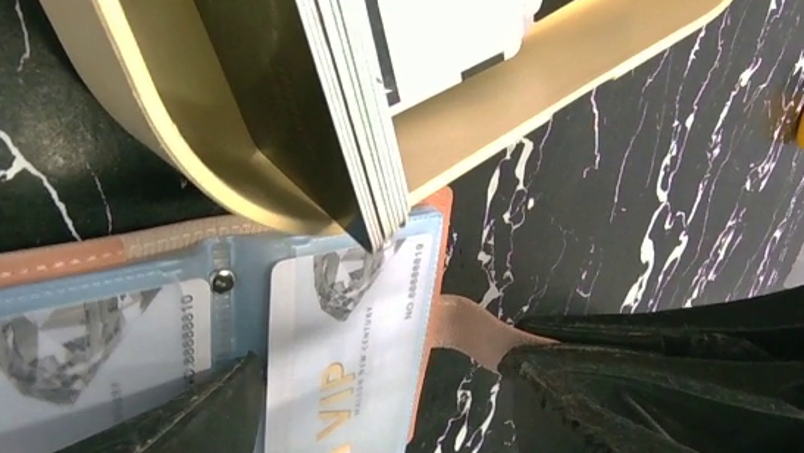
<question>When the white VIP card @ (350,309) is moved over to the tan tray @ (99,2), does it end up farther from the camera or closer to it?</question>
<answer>closer</answer>
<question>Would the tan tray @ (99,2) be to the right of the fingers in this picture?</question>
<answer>no</answer>
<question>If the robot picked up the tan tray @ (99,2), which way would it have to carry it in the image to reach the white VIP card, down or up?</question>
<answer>down</answer>
